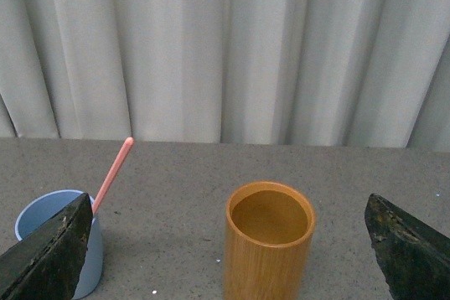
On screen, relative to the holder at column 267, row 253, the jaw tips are higher.
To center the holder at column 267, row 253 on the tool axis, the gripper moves 5.4 cm right and 16.5 cm down.
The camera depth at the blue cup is 35.9 cm.
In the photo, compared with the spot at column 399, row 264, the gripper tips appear higher.
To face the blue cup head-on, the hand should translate 17.3 cm left and 18.8 cm down.
